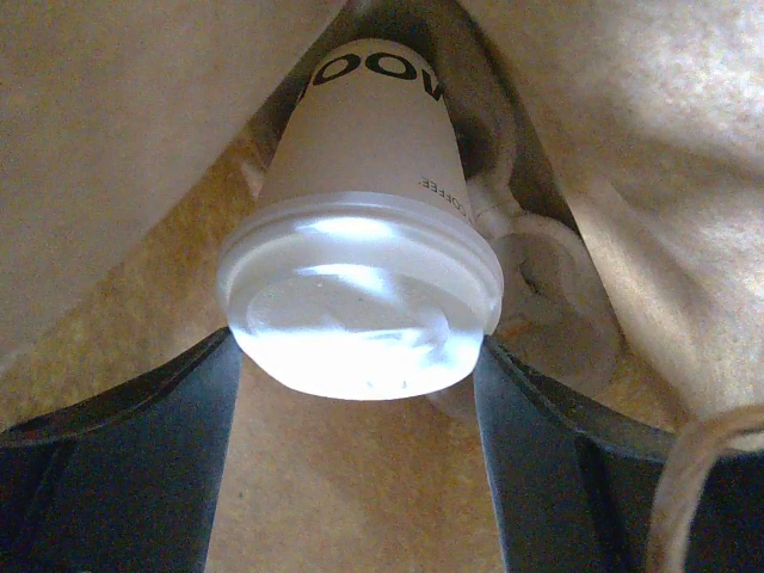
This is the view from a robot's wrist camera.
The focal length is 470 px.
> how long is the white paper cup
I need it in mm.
113 millimetres
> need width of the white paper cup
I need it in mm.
80 millimetres
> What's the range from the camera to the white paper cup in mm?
120 millimetres
